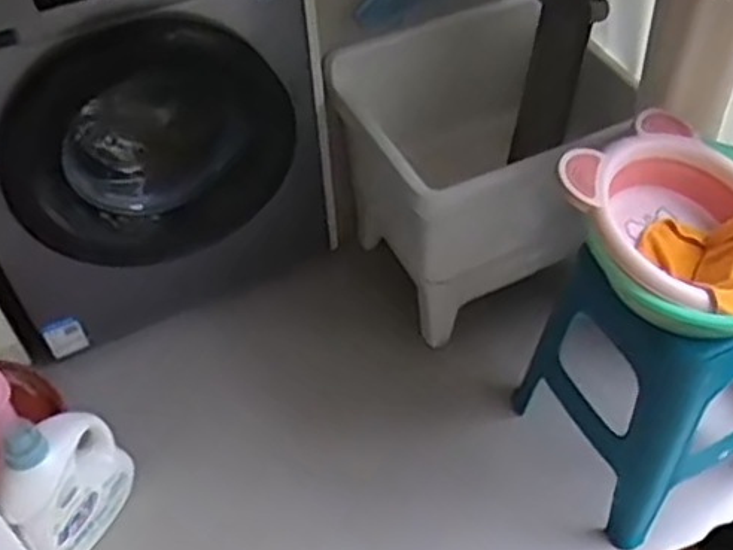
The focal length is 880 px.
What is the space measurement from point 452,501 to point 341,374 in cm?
33.7

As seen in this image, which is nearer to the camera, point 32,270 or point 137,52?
point 137,52

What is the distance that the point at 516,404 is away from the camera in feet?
5.36

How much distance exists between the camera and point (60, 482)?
1.41 metres

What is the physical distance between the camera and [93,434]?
4.818 ft

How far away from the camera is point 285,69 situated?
1.52m

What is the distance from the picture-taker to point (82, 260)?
5.149 ft

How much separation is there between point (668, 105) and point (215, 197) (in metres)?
0.86

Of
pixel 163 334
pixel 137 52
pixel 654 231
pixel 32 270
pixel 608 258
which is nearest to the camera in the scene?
pixel 608 258

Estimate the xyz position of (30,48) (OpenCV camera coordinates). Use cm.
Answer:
(-46.7, -31.8, 127.2)

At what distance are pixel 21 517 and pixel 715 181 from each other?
115.7cm

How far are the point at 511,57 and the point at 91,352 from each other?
3.200 feet

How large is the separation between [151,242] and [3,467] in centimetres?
45.2

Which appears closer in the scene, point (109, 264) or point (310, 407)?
point (109, 264)

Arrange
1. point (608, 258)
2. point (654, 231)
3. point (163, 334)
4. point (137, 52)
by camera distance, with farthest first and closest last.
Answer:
point (163, 334) > point (137, 52) > point (654, 231) > point (608, 258)

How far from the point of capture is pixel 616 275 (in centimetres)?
114.7

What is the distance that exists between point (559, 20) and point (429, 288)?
54.5cm

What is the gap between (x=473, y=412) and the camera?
166.0 cm

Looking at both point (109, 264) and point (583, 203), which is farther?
point (109, 264)

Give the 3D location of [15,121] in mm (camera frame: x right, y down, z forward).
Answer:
(-527, -233, 1381)

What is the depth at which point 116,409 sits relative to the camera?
1.78m

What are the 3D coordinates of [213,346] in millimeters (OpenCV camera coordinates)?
(-298, 140, 1780)

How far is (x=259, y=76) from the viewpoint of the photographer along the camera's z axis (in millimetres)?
1509
